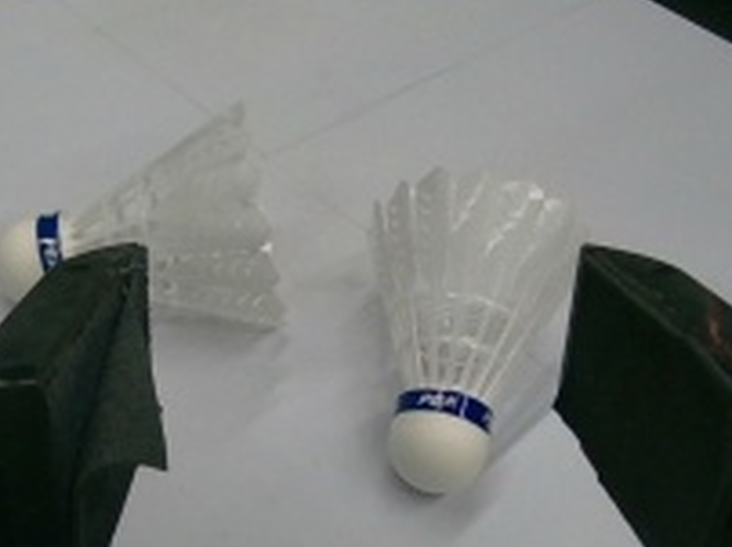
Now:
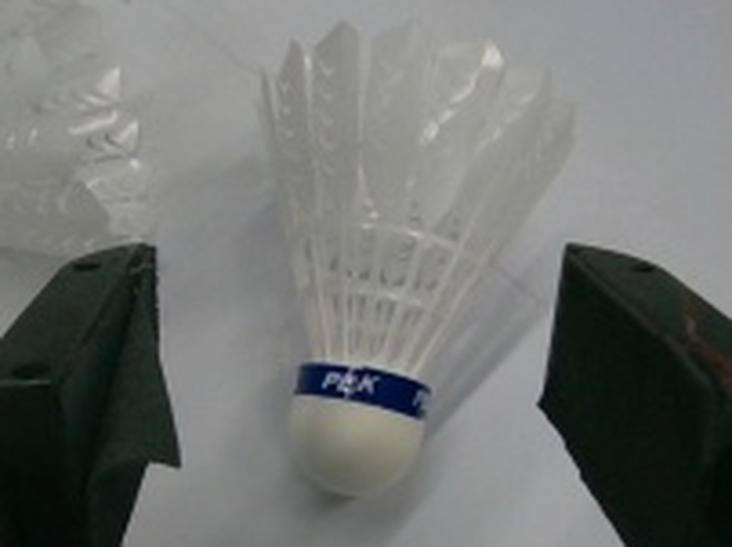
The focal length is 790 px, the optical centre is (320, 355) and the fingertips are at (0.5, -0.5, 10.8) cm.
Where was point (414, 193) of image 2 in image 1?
[485, 275]
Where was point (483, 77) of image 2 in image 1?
[531, 204]
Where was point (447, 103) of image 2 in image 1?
[507, 218]
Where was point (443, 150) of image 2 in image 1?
[505, 248]
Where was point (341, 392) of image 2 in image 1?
[433, 406]
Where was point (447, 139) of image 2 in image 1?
[508, 241]
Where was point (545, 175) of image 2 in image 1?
[571, 273]
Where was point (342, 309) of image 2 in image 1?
[432, 351]
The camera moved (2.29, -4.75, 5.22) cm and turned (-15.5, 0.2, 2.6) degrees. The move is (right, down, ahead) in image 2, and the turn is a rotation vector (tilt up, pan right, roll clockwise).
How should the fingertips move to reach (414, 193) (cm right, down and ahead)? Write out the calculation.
Match in image 1: (485, 275)
Lens distortion: small
Without the rotation = (485, 275) rotated by (15.5, -0.2, -2.6) degrees = (484, 39)
Shift in y = 39 − 193 = -154 px
Pixels from centre = 39 − 355 = -316 px
Depth = (focal length × move down − pixels from centre × move ahead) ÷ shift = (790 × (-4.75) − (-316) × 5.22) ÷ (-154) = (-3752.5 − (-1649.52)) ÷ (-154) = -2102.98 ÷ (-154) = 13.7 cm
Right of the camera = (x − centre x) × depth ÷ focal length = (414 − 320) × 13.7 ÷ 790 = 1.6 cm
Down from the camera = (y − centre y) × depth ÷ focal length = (193 − 355) × 13.7 ÷ 790 = -2.8 cm
From the fingertips = (right, down, depth) − fingertips = (1.6, -2.8, 13.7) − (0.5, -0.5, 10.8) = (1.1, -2.3, 2.9) cm
Between the fingers? no
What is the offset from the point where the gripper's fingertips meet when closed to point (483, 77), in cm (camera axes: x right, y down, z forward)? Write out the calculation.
Match in image 1: (531, 204)
Lens distortion: small
Without the rotation = (531, 204) rotated by (15.5, -0.2, -2.6) degrees = (536, -46)
Shift in y = -46 − 77 = -123 px
Pixels from centre = -46 − 355 = -401 px
Depth = (focal length × move down − pixels from centre × move ahead) ÷ shift = (790 × (-4.75) − (-401) × 5.22) ÷ (-123) = (-3752.5 − (-2093.22)) ÷ (-123) = -1659.28 ÷ (-123) = 13.5 cm
Right of the camera = (x − centre x) × depth ÷ focal length = (483 − 320) × 13.5 ÷ 790 = 2.8 cm
Down from the camera = (y − centre y) × depth ÷ focal length = (77 − 355) × 13.5 ÷ 790 = -4.8 cm
From the fingertips = (right, down, depth) − fingertips = (2.8, -4.8, 13.5) − (0.5, -0.5, 10.8) = (2.3, -4.3, 2.7) cm
Between the fingers? no
